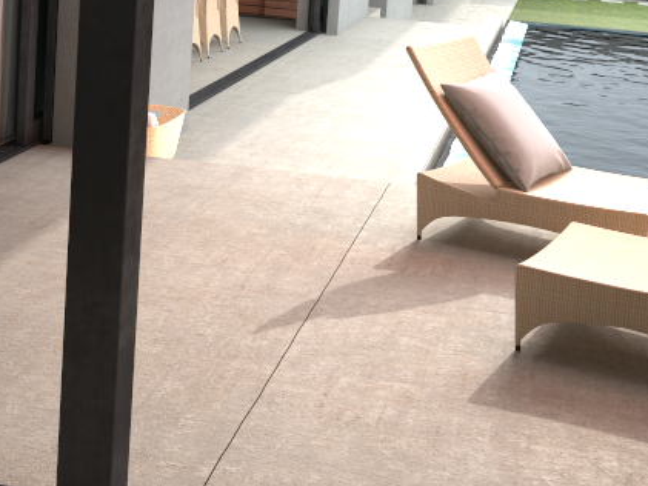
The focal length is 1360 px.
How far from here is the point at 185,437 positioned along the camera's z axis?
12.5 feet

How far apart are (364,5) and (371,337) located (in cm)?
1261

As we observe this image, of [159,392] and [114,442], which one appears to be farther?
[159,392]

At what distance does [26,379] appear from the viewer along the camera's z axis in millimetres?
4113

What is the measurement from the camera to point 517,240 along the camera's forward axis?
19.7 feet

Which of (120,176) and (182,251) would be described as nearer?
(120,176)

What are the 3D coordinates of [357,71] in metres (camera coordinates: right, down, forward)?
(0.31, -1.59, 12.54)

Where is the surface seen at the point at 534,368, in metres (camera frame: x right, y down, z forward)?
(0.68, 0.40, 4.49)

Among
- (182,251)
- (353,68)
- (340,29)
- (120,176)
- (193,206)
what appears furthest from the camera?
(340,29)

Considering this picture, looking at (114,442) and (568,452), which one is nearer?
(114,442)

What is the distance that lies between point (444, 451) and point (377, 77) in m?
8.68

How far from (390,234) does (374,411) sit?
77.1 inches

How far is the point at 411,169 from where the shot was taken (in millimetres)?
8618

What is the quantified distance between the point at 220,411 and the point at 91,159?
1.31m

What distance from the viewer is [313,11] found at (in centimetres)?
1503

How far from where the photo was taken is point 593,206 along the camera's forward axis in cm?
547

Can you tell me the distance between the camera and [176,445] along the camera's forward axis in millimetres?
3749

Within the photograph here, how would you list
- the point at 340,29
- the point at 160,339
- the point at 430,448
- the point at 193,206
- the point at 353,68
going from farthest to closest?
the point at 340,29 → the point at 353,68 → the point at 193,206 → the point at 160,339 → the point at 430,448

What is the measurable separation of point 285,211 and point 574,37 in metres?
11.2

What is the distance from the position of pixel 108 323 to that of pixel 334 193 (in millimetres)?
3712

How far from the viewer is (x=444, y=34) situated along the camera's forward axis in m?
15.9

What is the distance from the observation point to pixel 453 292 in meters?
5.20

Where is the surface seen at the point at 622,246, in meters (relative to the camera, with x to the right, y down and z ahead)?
(1.08, 0.01, 4.95)
